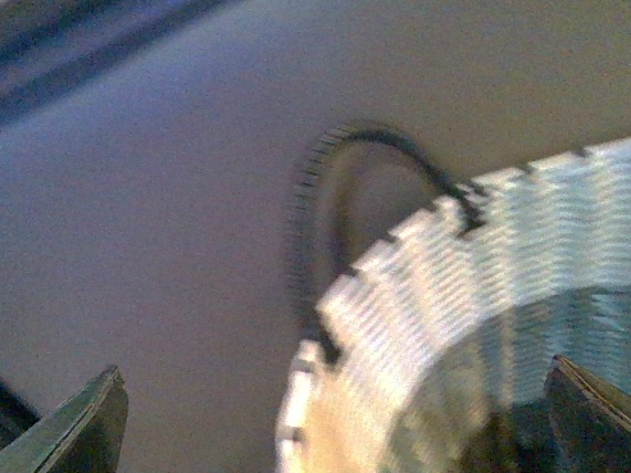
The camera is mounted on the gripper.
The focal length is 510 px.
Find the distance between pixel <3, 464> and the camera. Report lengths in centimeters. 6.9 cm.
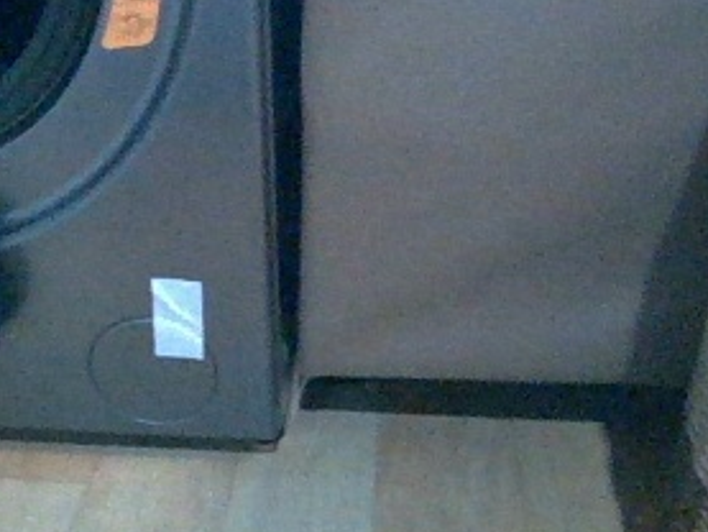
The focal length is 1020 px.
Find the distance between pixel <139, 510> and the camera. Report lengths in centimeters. 85.7 cm.
